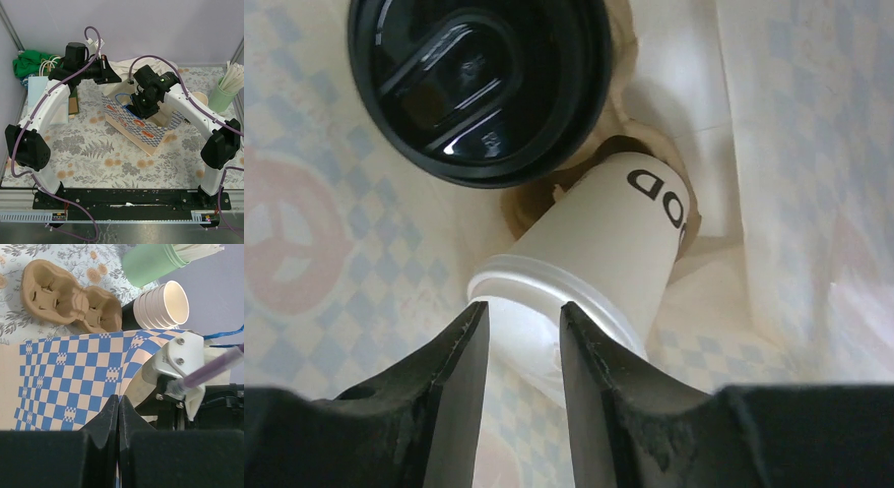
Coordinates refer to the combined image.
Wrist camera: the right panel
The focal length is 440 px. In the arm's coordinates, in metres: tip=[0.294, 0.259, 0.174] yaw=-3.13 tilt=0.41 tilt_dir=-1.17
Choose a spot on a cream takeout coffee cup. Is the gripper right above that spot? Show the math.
Cream takeout coffee cup: at (613, 239)
Where the gripper would land: (536, 258)
Error right in the image ≈ 0.031 m
Error up in the image ≈ -0.004 m
Image right, in the arm's axes = (cos(yaw), sin(yaw)) = (cos(-3.13), sin(-3.13)) = (-1.000, -0.012)
Image up, in the arm's axes = (-sin(yaw), cos(yaw)) = (0.012, -1.000)
Move = error right * image right + error up * image up = 0.031 * (-1.000, -0.012) + (-0.004) * (0.012, -1.000) = (-0.031, 0.004) m
Target = tip + move = (0.294, 0.259) + (-0.031, 0.004) = (0.263, 0.263) m
Distance to move = sqrt((-0.031)^2 + 0.004^2) = 0.031 m
Lined up (within 0.02 m)? 0.031 >= 0.02, so no
